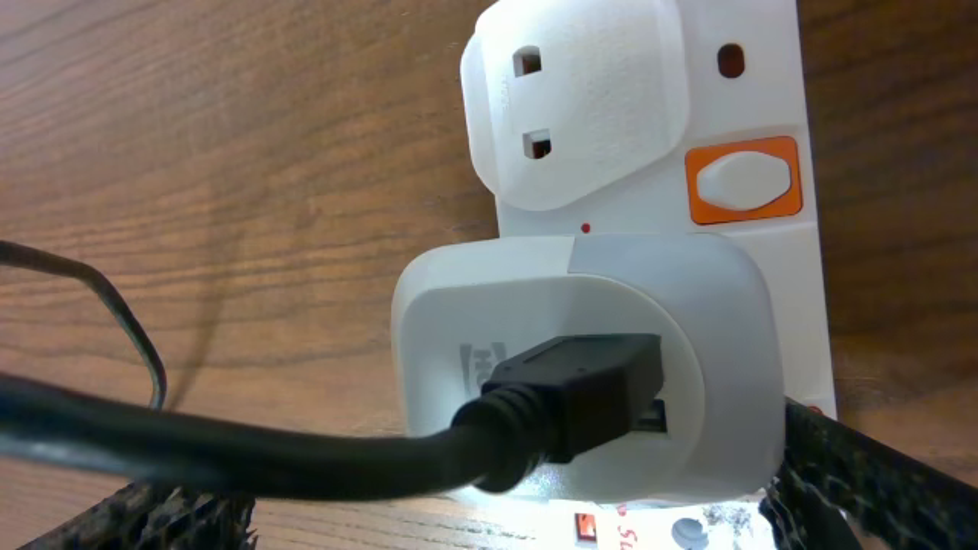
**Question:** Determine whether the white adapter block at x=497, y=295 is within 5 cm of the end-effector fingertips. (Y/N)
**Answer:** Y

